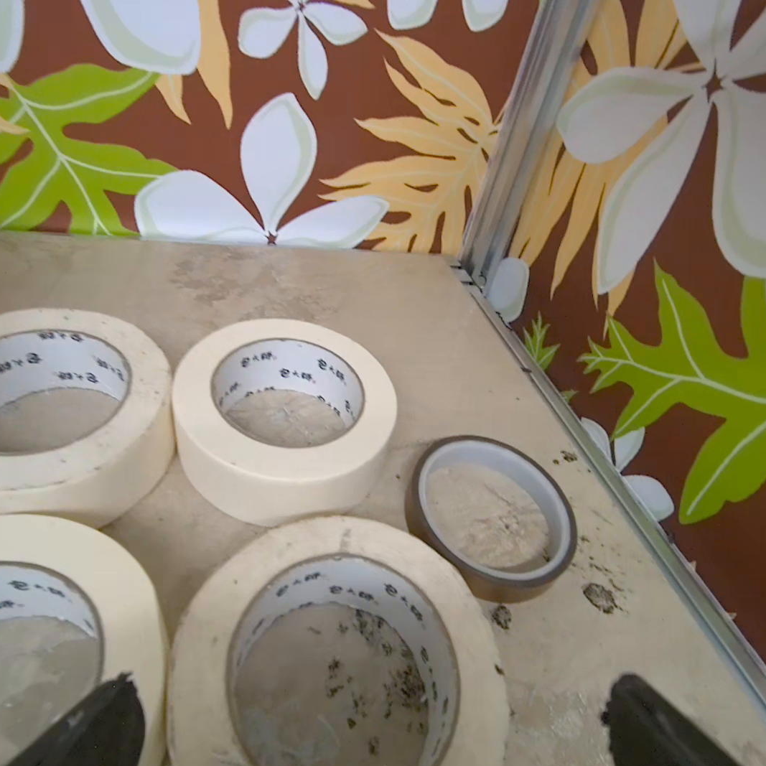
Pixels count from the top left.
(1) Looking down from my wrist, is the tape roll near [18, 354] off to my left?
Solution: Yep.
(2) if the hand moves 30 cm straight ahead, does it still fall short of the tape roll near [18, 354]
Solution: Nope.
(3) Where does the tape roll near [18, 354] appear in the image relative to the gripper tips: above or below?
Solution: Above.
